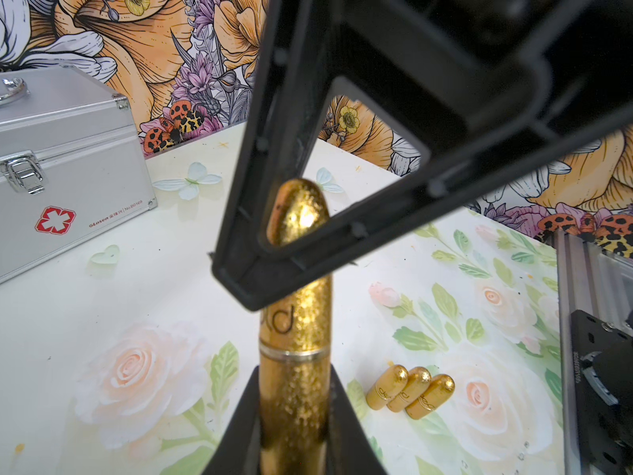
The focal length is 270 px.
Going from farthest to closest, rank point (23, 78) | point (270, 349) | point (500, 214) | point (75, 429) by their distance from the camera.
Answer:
point (500, 214)
point (23, 78)
point (75, 429)
point (270, 349)

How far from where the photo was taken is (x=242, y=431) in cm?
6.6

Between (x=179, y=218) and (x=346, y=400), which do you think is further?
(x=179, y=218)

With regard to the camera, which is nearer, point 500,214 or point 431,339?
point 431,339

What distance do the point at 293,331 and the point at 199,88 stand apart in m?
0.66

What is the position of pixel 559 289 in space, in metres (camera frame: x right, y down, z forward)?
(0.378, 0.076, 0.453)

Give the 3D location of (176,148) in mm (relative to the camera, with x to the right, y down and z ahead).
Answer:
(-303, -179, 546)

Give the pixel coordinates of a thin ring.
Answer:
(292, 355)

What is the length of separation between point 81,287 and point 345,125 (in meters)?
0.63

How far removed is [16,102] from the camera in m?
0.26

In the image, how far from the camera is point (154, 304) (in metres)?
0.31

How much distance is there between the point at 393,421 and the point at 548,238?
1.727 feet

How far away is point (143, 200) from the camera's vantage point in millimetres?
394

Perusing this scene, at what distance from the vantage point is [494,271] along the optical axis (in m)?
0.46

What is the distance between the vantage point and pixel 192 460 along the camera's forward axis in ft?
0.74

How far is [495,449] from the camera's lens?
281mm

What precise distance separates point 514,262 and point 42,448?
2.084 feet

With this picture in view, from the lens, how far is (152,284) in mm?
327
